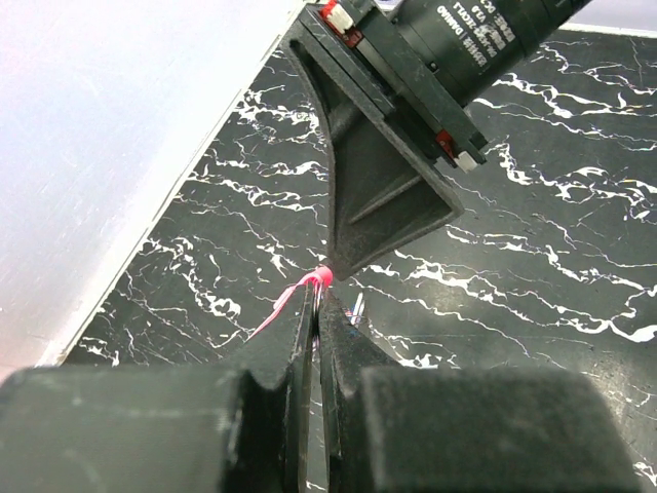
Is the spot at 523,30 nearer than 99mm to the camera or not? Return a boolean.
False
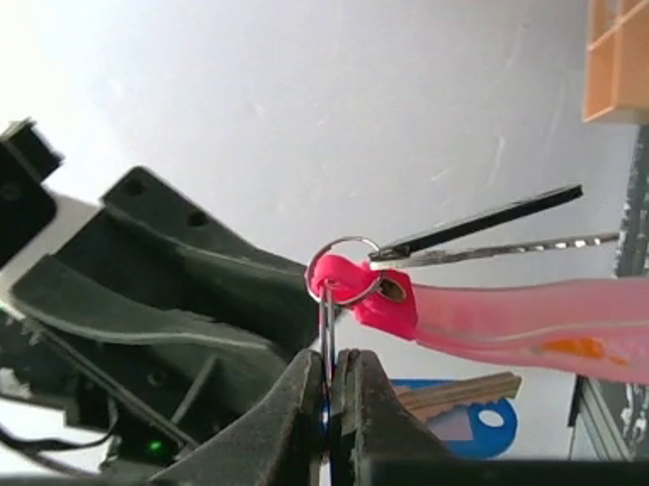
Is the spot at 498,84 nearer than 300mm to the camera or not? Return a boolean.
False
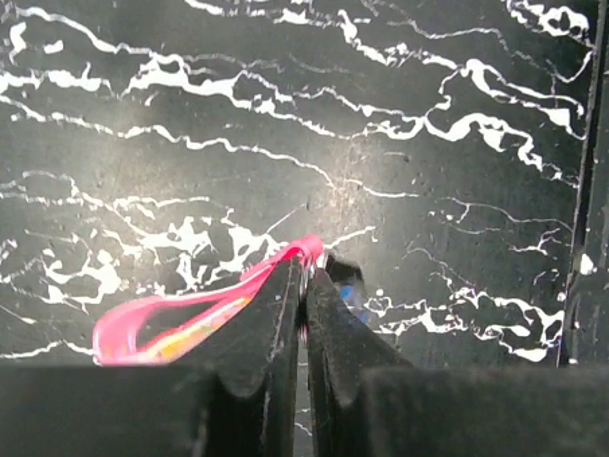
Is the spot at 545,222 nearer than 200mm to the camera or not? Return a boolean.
False
